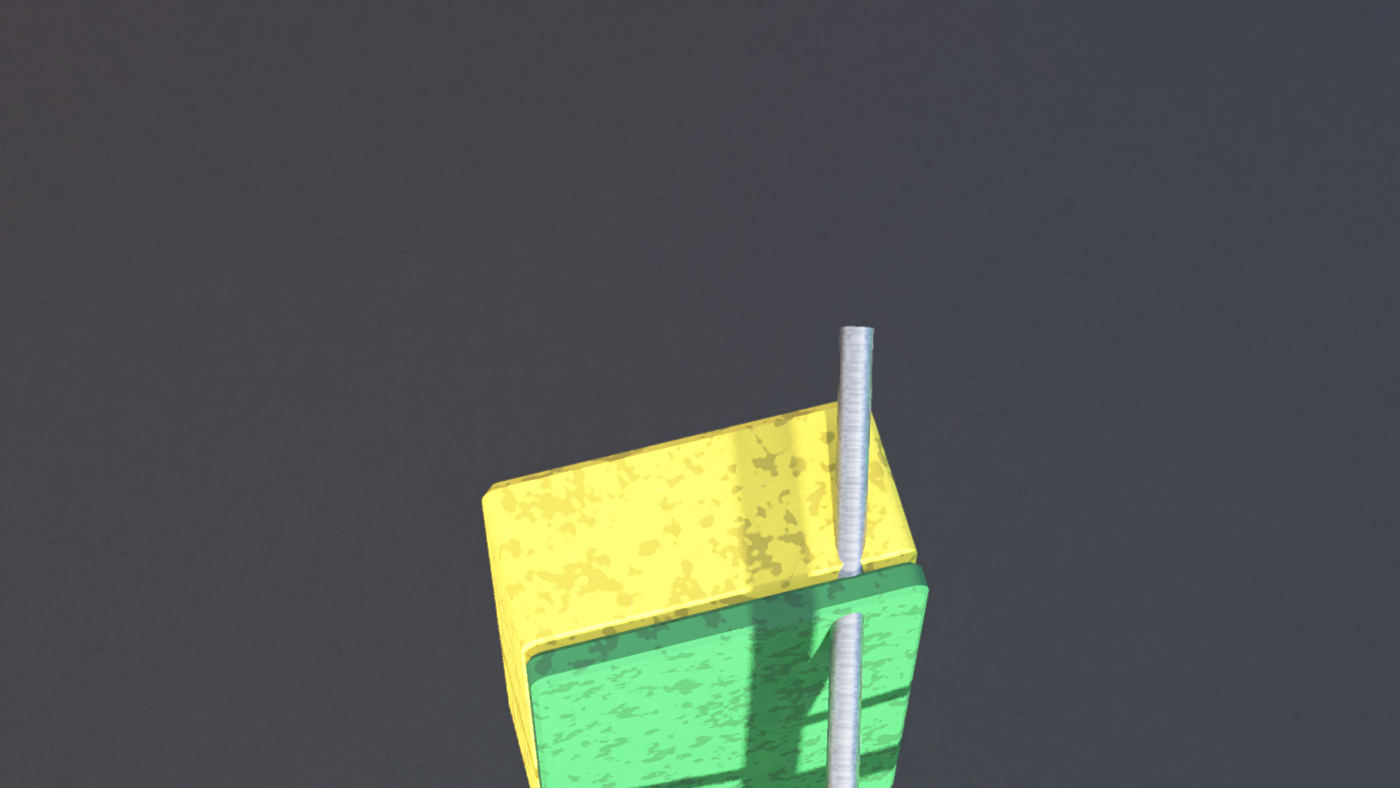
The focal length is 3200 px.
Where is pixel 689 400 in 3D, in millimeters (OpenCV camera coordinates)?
(-6, 4, 1841)

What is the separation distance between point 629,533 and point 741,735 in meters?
0.058

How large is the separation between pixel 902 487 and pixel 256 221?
0.414 meters

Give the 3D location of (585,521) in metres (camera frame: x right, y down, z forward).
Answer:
(-0.020, 0.022, 0.555)

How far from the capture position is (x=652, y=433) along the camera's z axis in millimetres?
1832

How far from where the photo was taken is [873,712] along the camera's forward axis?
0.600 metres

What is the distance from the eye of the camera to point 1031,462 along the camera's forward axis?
1.827 metres

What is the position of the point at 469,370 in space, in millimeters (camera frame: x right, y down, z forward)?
(-133, -14, 1848)

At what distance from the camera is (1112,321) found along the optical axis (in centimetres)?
186.8

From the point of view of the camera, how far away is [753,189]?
190.4cm

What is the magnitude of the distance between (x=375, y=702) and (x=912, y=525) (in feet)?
1.041

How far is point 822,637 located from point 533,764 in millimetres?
76

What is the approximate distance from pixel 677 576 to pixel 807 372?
1.303 m

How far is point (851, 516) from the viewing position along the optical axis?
55.2cm

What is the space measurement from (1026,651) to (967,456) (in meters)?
0.123

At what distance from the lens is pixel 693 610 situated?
0.549 m

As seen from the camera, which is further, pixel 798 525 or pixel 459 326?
pixel 459 326

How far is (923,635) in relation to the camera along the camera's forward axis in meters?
1.779

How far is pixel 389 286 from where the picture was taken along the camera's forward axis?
1.871 metres

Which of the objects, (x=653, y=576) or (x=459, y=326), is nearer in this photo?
(x=653, y=576)
